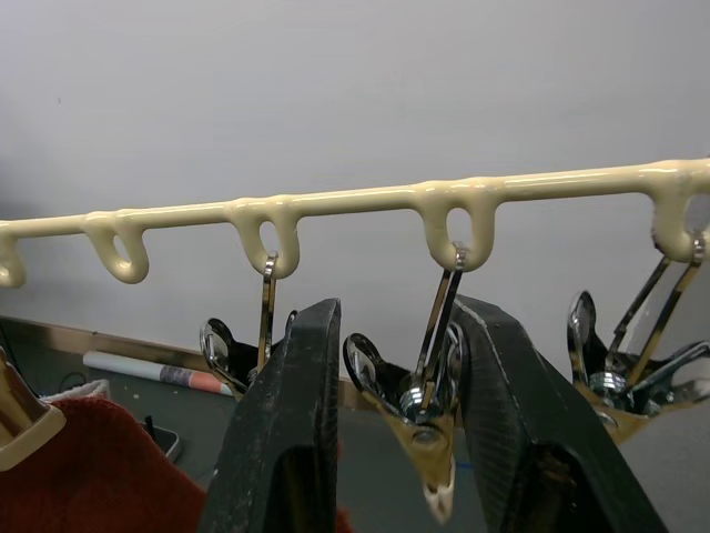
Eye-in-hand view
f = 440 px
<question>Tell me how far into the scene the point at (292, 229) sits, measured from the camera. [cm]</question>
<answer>About 10.2 centimetres.</answer>
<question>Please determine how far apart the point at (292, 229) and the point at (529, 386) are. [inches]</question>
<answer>My estimate is 2.4 inches.</answer>
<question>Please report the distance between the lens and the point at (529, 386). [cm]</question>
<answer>Around 6.7 centimetres.</answer>
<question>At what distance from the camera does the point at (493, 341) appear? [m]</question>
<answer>Somewhere near 0.077 metres.</answer>
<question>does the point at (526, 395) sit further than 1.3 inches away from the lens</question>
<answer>yes</answer>
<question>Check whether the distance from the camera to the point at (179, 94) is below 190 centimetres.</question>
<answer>yes</answer>
